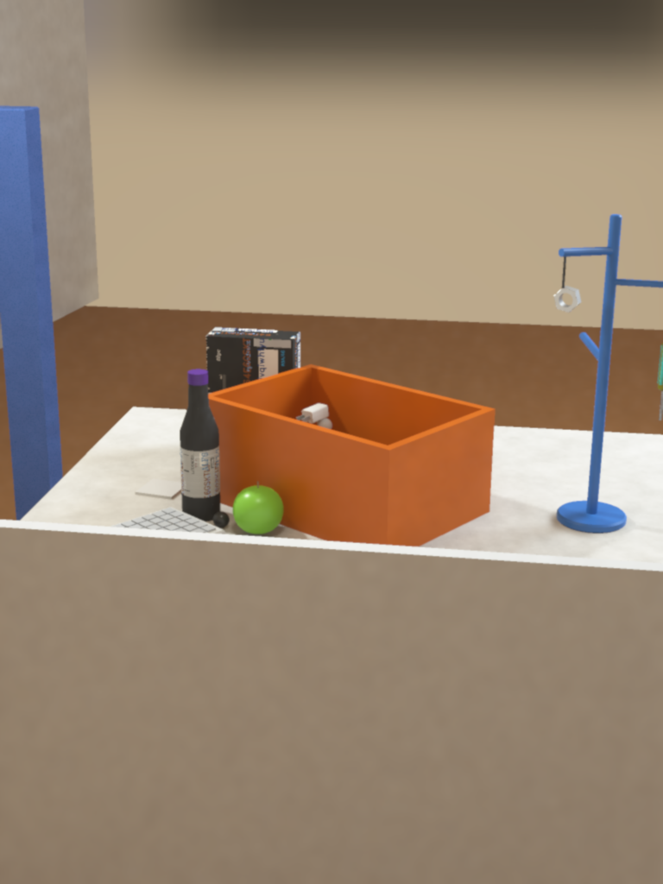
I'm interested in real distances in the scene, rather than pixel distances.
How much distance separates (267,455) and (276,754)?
0.590 metres

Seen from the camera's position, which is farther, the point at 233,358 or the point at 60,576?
the point at 233,358

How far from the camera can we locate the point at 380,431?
206.9cm

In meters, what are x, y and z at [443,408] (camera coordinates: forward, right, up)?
(1.970, 0.176, 0.052)

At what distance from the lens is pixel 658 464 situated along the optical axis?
219.5 cm

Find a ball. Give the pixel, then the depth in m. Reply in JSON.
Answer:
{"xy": [221, 519], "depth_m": 1.890}

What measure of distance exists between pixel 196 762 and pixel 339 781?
16.6 centimetres

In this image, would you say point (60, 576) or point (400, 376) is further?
point (400, 376)

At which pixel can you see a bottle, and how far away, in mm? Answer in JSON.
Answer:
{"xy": [199, 452], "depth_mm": 1889}

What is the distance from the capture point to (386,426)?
2.058 meters

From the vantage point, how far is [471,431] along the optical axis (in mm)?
1885

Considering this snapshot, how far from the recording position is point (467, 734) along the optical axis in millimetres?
1373

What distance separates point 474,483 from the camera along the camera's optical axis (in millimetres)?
1922

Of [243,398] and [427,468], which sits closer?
[427,468]

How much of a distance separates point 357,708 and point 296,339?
0.911 metres

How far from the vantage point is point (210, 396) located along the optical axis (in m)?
1.969

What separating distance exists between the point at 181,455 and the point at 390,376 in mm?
3616

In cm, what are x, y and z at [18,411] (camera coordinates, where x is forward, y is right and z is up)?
(342.2, -85.4, 8.4)

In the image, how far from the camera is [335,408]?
2.124 metres
